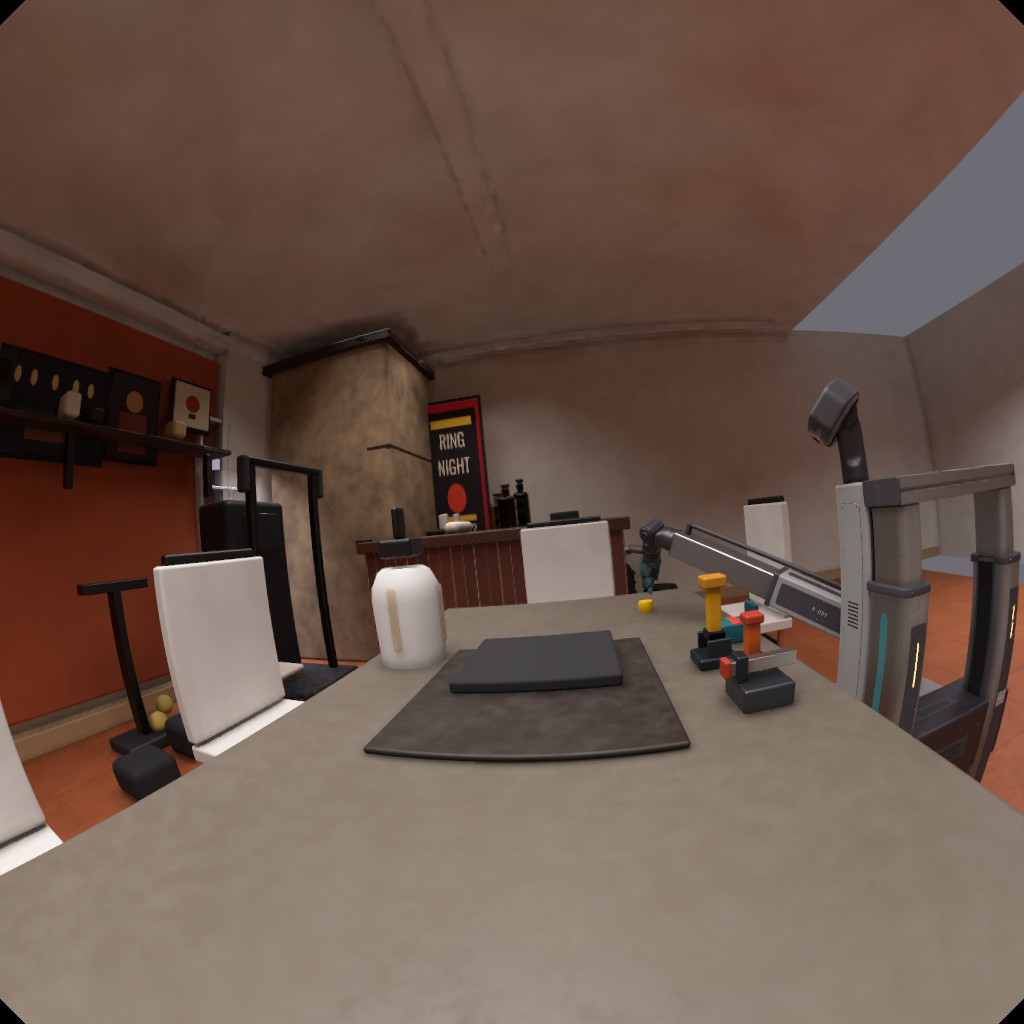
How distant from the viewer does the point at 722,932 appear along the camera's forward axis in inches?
7.68

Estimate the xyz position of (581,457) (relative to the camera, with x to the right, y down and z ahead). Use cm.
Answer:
(77.9, -61.1, 470.7)

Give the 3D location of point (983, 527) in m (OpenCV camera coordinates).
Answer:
(1.004, 0.033, 0.501)

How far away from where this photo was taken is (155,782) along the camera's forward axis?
1145 millimetres

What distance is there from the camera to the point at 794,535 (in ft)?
14.068

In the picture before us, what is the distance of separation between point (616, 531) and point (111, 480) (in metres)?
3.642

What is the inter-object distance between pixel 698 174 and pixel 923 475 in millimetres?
2559

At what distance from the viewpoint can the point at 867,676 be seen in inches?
22.44

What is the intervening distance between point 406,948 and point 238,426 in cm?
410.0

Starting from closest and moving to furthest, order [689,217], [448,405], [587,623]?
1. [587,623]
2. [689,217]
3. [448,405]

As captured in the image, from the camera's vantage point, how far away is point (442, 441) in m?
4.506

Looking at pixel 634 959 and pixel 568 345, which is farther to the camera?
pixel 568 345

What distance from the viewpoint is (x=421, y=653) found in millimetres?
1076

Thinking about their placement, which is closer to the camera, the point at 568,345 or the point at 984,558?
the point at 984,558

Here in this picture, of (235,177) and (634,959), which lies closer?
(634,959)

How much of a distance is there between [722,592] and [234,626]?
4.659m

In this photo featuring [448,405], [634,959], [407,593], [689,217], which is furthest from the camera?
[448,405]

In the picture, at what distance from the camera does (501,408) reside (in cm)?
485.9

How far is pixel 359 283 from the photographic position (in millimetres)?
2959

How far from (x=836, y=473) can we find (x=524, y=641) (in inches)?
201.29

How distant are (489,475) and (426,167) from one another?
3407 mm

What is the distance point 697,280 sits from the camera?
3278mm

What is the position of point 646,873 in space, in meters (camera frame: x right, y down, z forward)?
(0.132, 0.354, 0.296)
